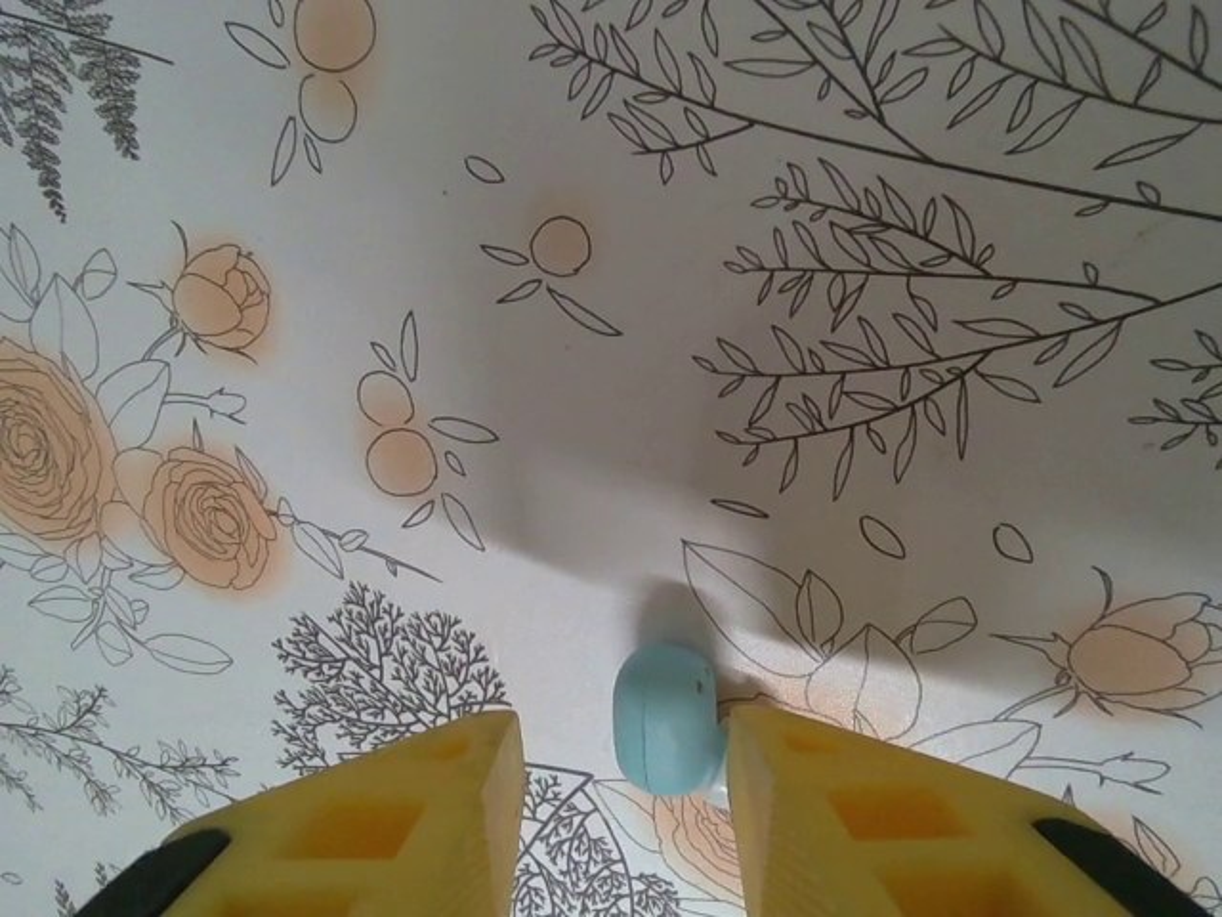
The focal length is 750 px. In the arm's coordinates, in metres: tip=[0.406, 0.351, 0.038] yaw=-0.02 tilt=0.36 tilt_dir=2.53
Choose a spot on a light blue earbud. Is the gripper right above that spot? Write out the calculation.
Light blue earbud: pixel (669, 734)
Where the gripper would land: (647, 698)
Error right in the image ≈ 0.003 m
Error up in the image ≈ -0.004 m
Image right, in the arm's axes = (cos(yaw), sin(yaw)) = (cos(-0.02), sin(-0.02)) = (1.000, -0.020)
Image up, in the arm's axes = (-sin(yaw), cos(yaw)) = (0.020, 1.000)
Move = error right × image right + error up × image up = 0.003 × (1.000, -0.020) + (-0.004) × (0.020, 1.000) = (0.003, -0.004) m
New position = tip + move = (0.406, 0.351) + (0.003, -0.004) = (0.409, 0.347) m
Distance to move = √(0.003² + (-0.004)²) = 0.005 m
Lined up (within 0.02 m)? 0.005 < 0.02, so yes
